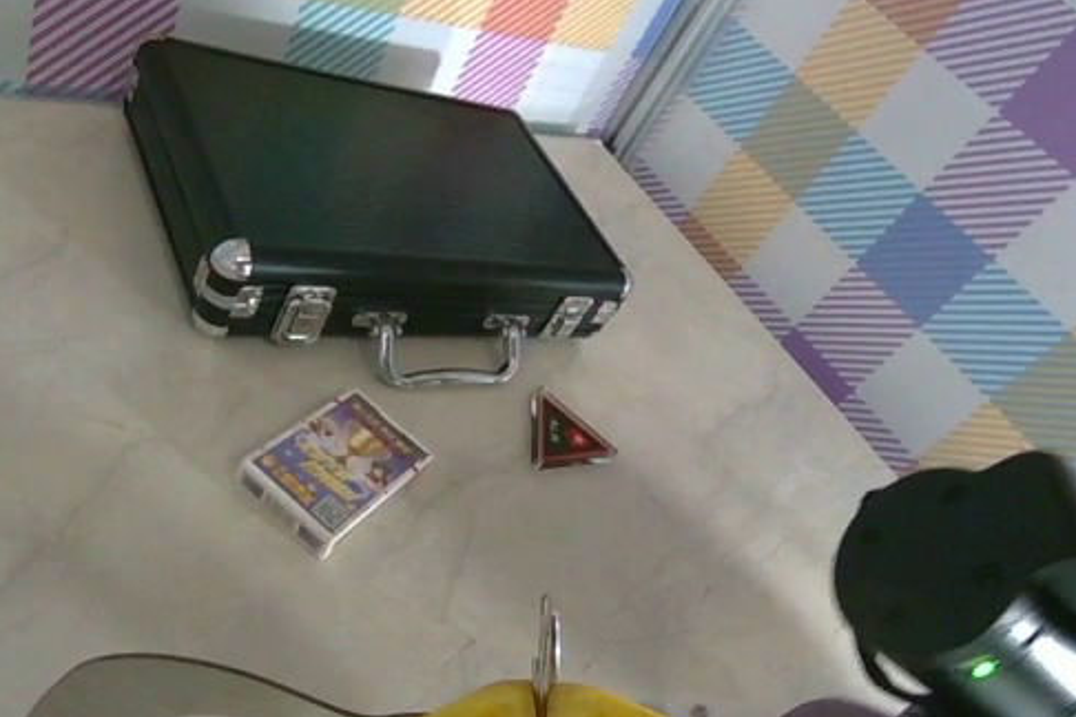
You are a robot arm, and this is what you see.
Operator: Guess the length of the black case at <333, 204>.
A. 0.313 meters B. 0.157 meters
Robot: A
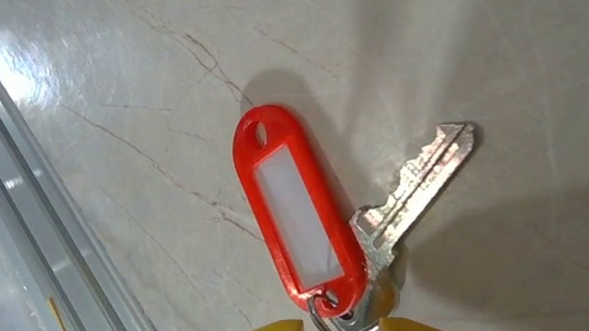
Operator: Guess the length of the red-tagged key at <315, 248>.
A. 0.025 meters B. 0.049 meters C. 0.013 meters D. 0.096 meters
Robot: B
